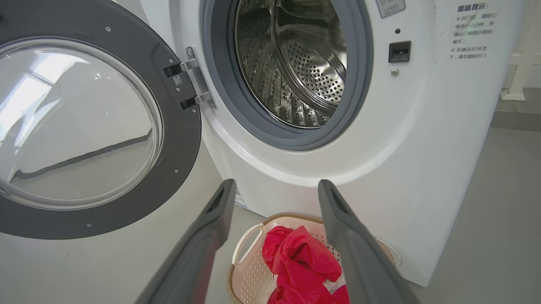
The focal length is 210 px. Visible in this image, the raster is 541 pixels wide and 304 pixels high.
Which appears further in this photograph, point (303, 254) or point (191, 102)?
point (191, 102)

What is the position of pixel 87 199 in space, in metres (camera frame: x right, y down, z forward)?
(-0.365, 0.092, 0.408)

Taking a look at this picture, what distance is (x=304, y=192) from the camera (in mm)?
452

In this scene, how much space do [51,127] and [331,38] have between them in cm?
66.9

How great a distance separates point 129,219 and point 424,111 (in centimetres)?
57.4

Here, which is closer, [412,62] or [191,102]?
[412,62]

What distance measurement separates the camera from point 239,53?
1.530ft

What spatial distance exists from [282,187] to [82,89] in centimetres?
43.6

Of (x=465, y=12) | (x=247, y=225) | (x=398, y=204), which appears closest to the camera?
(x=465, y=12)

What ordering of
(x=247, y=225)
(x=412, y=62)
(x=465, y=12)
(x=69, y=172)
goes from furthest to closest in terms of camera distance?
1. (x=247, y=225)
2. (x=69, y=172)
3. (x=412, y=62)
4. (x=465, y=12)

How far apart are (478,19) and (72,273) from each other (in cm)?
112.5

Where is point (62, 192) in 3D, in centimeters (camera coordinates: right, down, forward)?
(-39.6, 7.6, 38.4)

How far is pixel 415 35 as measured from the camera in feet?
0.705

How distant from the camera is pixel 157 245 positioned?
682mm

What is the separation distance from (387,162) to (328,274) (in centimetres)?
25.5

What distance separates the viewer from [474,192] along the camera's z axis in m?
0.564

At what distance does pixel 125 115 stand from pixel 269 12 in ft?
1.499

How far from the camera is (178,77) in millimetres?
436

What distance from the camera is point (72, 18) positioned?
31.6 cm

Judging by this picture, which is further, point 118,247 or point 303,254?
point 118,247

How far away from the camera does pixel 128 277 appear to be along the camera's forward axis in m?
0.605

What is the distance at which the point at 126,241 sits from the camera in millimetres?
738

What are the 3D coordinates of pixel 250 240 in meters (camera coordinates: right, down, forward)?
(-0.044, 0.200, 0.472)
